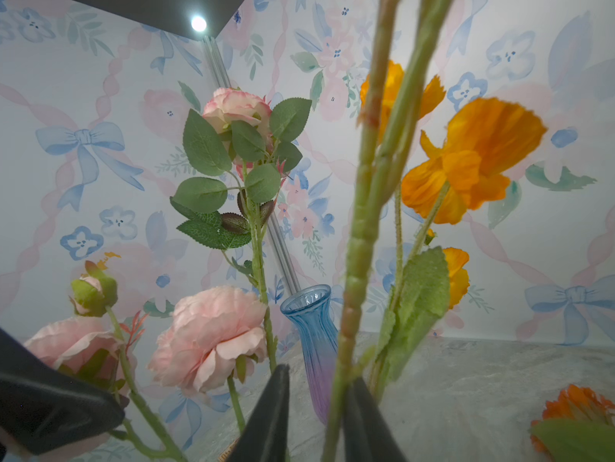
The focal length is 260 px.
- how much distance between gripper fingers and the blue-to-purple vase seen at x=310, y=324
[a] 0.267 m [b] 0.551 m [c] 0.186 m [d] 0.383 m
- [d] 0.383 m
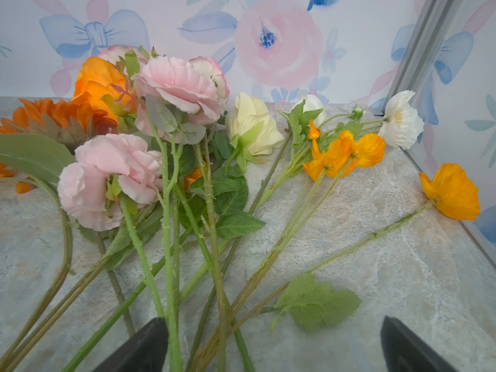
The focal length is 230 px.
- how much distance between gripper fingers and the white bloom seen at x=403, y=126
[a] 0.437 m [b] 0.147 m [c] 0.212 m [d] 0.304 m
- [d] 0.304 m
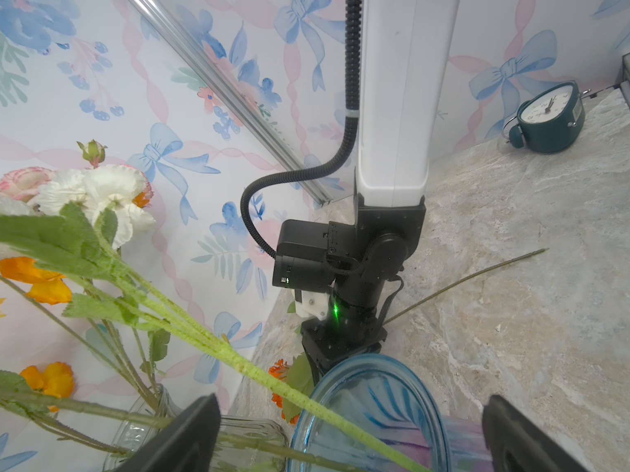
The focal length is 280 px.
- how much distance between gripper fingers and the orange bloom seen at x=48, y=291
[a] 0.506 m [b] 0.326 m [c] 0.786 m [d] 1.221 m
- [b] 0.326 m
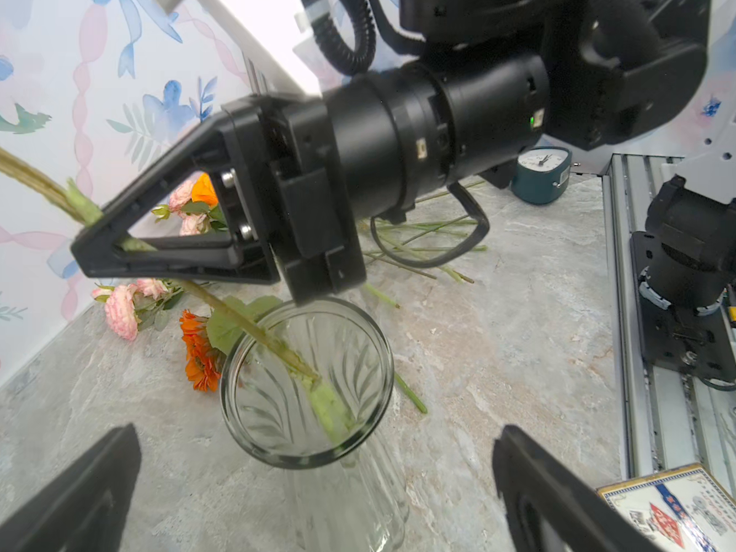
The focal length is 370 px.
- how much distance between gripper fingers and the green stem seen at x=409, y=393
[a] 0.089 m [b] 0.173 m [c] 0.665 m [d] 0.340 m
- [d] 0.340 m
